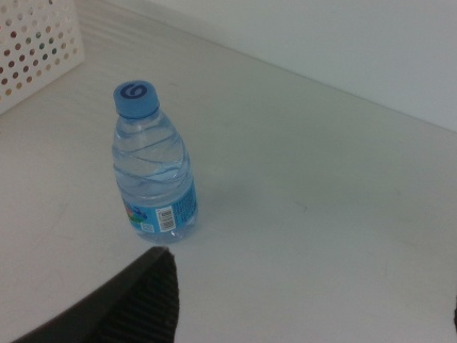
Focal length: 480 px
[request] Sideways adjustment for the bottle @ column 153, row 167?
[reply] left: 12.3 centimeters
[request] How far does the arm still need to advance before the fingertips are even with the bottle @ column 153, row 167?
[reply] approx. 26.6 centimeters
